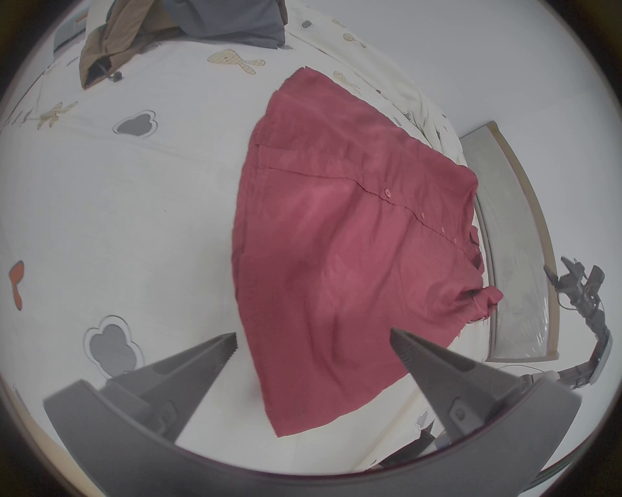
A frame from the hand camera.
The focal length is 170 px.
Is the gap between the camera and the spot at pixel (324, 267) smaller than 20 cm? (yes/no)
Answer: Yes.
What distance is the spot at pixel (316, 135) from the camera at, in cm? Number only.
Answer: 15.3
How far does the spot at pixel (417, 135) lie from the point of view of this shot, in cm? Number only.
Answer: 42.5
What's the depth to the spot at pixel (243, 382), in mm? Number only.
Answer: 89
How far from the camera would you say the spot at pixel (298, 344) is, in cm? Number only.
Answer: 10.6
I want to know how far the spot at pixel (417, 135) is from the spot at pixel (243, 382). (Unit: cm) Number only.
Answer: 69.1
